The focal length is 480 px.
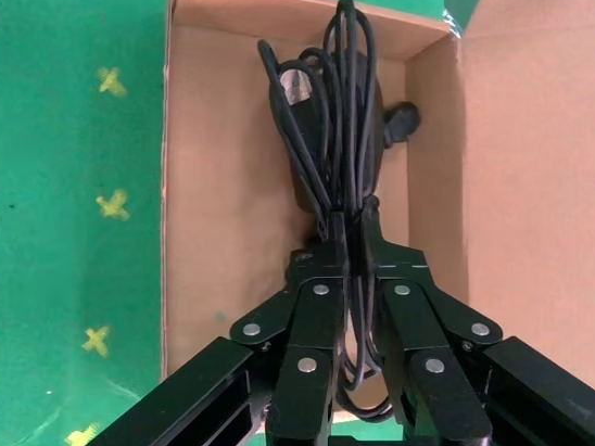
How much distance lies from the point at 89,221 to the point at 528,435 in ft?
0.76

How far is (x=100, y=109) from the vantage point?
261 millimetres

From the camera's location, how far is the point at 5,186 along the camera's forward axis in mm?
241

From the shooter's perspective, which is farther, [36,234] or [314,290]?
[36,234]

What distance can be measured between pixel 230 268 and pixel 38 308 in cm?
9.9

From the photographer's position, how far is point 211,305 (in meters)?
0.27

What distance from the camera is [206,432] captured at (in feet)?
0.28

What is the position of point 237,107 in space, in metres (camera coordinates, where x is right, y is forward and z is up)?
(-0.035, 0.283, 0.068)

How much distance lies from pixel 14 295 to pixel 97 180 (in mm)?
69

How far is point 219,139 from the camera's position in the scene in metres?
0.28

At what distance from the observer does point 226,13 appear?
259 mm

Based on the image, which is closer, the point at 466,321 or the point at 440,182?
the point at 466,321

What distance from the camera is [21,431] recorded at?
238mm

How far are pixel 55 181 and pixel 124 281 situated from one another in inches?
2.44

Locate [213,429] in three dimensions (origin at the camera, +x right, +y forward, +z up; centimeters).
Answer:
(-1.5, 8.6, -3.7)

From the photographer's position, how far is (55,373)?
24.6cm

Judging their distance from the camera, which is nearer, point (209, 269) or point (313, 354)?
point (313, 354)

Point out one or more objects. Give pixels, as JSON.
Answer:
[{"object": "looped thin mouse cord", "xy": [341, 103]}]
